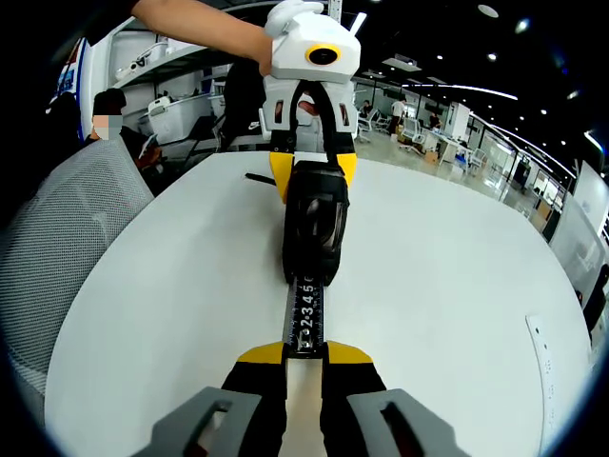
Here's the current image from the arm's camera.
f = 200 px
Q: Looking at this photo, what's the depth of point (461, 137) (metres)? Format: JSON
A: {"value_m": 3.562}
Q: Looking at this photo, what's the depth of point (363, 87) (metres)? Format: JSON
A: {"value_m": 4.215}
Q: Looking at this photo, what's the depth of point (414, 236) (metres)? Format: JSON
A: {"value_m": 0.244}
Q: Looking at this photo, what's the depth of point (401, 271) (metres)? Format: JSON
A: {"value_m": 0.194}
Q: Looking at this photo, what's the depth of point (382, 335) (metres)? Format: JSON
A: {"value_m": 0.144}
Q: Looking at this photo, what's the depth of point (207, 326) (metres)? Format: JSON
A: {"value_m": 0.140}
